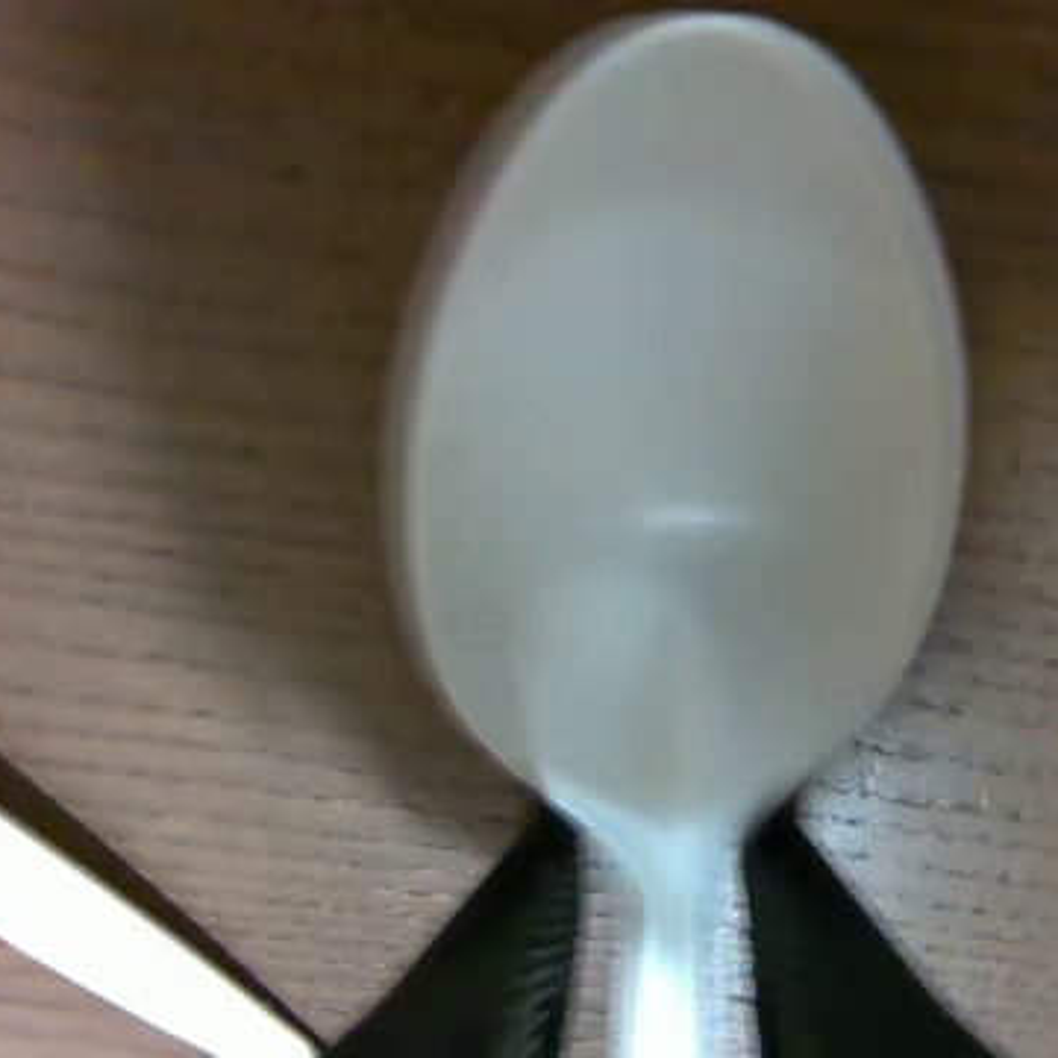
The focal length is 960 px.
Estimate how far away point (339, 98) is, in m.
0.063
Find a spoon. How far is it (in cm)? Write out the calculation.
Location: (680, 409)
Edges: (391, 516), (948, 551)
Span in the image = sqrt((948 - 391)^2 + (551 - 516)^2) = 558 px
Physical span ≈ 4.4 cm
Distance from the camera = focal length * physical span / span in the image = 960 * 4.4 / 558 = 7.6 cm
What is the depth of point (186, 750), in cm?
8.9
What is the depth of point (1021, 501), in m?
0.078
